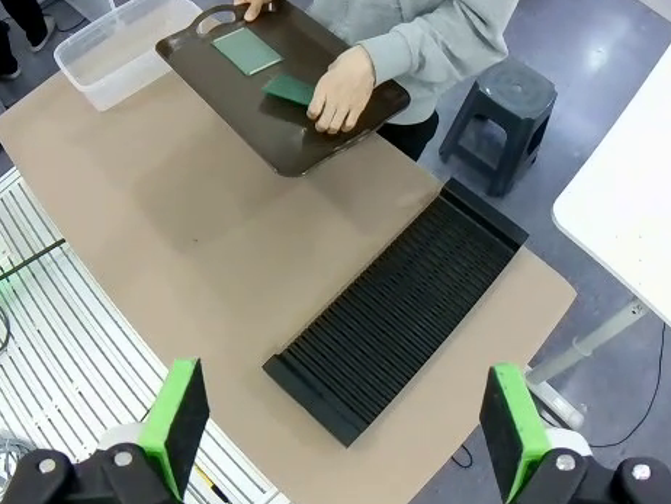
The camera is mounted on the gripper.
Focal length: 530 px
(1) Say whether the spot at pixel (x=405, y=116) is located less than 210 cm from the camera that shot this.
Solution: yes
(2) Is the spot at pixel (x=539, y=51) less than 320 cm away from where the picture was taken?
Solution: yes
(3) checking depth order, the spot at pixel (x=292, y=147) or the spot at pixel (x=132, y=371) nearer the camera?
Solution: the spot at pixel (x=292, y=147)
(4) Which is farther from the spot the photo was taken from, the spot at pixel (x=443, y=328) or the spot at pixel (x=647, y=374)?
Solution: the spot at pixel (x=647, y=374)
